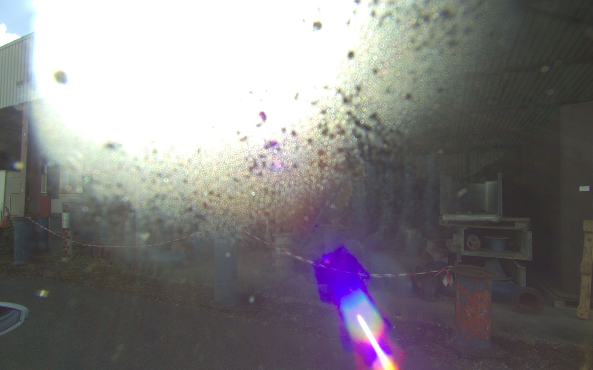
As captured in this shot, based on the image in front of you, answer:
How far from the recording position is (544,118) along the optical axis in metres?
11.7

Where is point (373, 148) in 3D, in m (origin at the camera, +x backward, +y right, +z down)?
(-17.23, 4.36, -2.31)

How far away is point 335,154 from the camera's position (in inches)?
751

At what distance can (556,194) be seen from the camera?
4485 mm

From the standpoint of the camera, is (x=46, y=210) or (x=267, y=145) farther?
(x=267, y=145)

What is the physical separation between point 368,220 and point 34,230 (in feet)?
24.8

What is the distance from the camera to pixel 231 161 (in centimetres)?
2290

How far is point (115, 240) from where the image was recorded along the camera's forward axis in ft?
25.8

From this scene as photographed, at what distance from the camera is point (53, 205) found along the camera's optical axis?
957cm

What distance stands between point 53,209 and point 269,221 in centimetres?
691

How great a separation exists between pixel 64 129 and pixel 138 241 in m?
14.2

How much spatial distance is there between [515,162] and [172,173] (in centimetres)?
851

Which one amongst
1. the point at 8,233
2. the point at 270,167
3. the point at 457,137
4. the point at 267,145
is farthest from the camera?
the point at 270,167

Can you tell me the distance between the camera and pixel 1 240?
24.0 feet

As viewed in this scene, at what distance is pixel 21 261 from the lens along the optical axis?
666 centimetres

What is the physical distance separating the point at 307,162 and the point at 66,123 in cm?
1353

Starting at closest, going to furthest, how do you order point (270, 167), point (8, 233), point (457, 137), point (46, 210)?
1. point (8, 233)
2. point (46, 210)
3. point (457, 137)
4. point (270, 167)

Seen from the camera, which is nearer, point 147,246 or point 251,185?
point 147,246

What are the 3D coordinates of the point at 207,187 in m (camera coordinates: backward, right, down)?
(-15.50, -4.59, -0.14)

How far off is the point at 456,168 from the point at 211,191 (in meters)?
13.2

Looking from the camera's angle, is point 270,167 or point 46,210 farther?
point 270,167

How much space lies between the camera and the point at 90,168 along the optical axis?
10469 millimetres

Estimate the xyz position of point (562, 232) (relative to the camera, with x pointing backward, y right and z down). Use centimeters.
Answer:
(-427, 374, 57)
